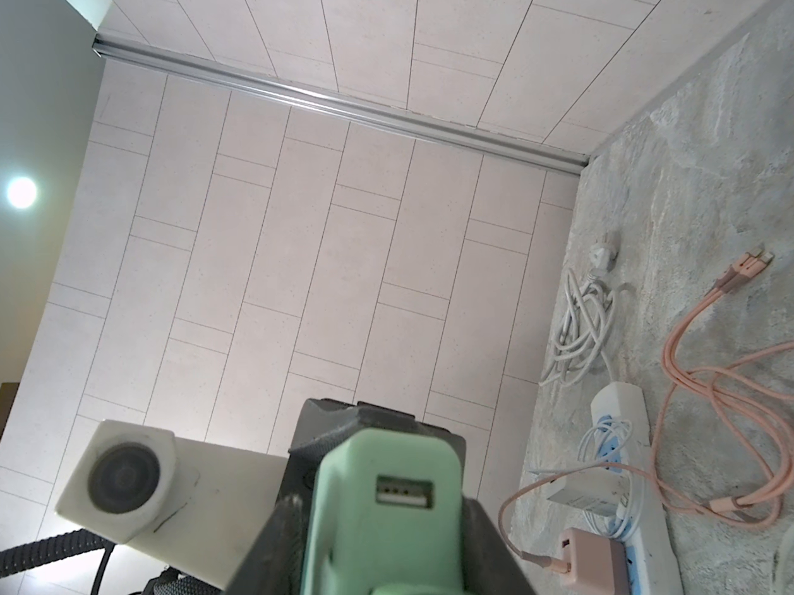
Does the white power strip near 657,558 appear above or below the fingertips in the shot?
Below.
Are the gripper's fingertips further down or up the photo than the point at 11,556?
Up.
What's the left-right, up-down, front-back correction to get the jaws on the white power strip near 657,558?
22 cm to the right, 24 cm down, 14 cm forward.
